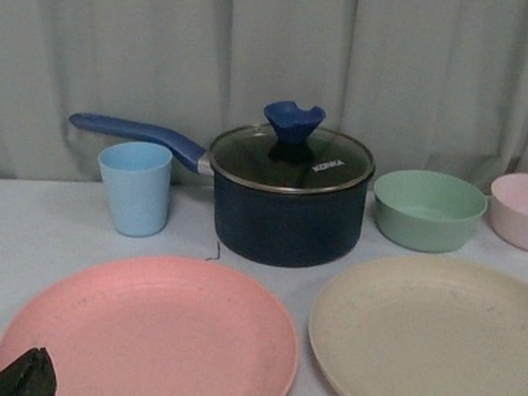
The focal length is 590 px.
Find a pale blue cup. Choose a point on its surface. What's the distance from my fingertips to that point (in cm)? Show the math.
Where the fingertips would meet: at (278, 354), depth ≈ 10.2 cm
Pale blue cup: at (134, 167), depth ≈ 63.5 cm
Ahead = object depth - fingertip depth = 63.5 - 10.2 = 53.3 cm
Right of the fingertips ≈ -10.9 cm
Down from the fingertips ≈ -9.0 cm
Distance = sqrt(ahead^2 + right^2 + down^2) = sqrt(53.3^2 + (-10.9)^2 + (-9.0)^2) = 55.1 cm
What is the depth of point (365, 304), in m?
0.52
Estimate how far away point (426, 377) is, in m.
0.45
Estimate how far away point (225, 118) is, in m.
0.67
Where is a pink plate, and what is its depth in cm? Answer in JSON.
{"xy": [173, 351], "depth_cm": 46.9}
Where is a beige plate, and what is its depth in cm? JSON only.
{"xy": [427, 343], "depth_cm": 48.0}
